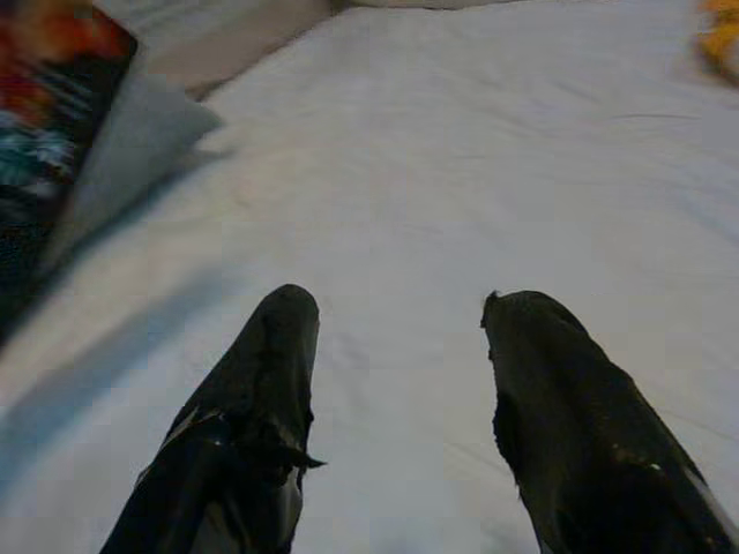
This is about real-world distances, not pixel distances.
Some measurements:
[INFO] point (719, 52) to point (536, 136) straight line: 296 millimeters
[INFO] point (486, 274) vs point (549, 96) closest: point (486, 274)
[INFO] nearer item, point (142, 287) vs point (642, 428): point (642, 428)
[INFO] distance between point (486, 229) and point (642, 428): 351 millimeters
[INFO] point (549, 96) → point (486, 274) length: 348 millimeters
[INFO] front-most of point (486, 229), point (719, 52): point (486, 229)
